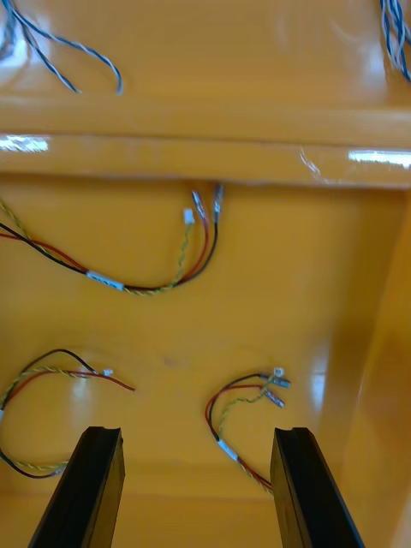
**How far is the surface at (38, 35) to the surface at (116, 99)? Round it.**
roughly 9 cm

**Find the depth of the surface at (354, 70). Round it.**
roughly 18 cm

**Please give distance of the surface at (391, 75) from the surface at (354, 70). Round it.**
roughly 2 cm

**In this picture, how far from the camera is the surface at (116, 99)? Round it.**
roughly 13 cm

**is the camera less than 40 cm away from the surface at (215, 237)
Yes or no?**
yes

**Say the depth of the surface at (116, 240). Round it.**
roughly 21 cm

